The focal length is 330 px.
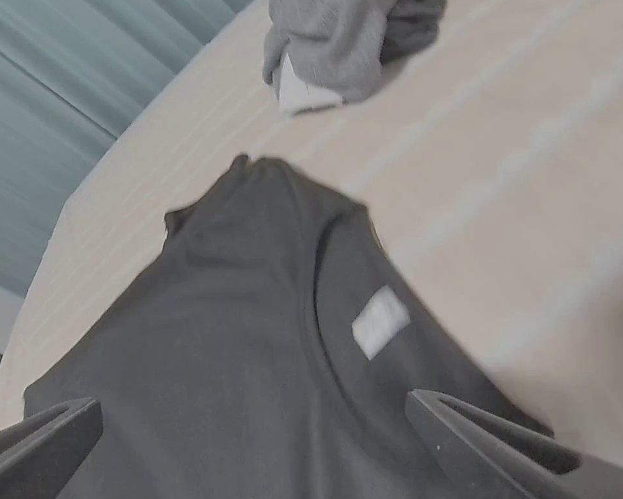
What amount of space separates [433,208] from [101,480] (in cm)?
36.4

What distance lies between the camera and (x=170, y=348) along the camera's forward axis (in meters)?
0.268

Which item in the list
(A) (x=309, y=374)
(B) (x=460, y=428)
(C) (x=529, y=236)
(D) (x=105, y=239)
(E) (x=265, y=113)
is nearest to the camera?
(B) (x=460, y=428)

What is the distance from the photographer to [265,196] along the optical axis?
0.286 m

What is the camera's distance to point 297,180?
0.268 m

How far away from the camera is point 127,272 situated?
421mm

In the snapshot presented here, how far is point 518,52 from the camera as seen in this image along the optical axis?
0.708ft

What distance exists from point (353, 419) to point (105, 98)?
164.4cm

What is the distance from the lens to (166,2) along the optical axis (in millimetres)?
1080

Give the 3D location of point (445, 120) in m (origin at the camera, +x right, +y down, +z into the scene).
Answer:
(0.099, -0.090, 0.229)

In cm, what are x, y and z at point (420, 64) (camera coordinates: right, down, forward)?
(10.3, -16.2, 27.5)

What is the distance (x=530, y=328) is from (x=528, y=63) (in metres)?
0.187

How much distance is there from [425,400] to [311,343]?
112 mm

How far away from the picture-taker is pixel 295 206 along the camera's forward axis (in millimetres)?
257

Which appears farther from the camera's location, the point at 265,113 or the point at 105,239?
the point at 105,239

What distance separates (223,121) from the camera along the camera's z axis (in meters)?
0.482

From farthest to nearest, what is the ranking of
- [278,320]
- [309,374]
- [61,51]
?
[61,51]
[278,320]
[309,374]

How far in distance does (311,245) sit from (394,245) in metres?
0.054

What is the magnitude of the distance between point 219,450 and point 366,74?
0.305 meters

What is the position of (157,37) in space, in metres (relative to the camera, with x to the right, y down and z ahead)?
(-0.622, -0.905, 1.160)

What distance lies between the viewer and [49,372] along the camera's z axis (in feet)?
1.398

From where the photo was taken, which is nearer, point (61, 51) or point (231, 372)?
point (231, 372)

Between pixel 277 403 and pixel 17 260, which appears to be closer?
pixel 277 403
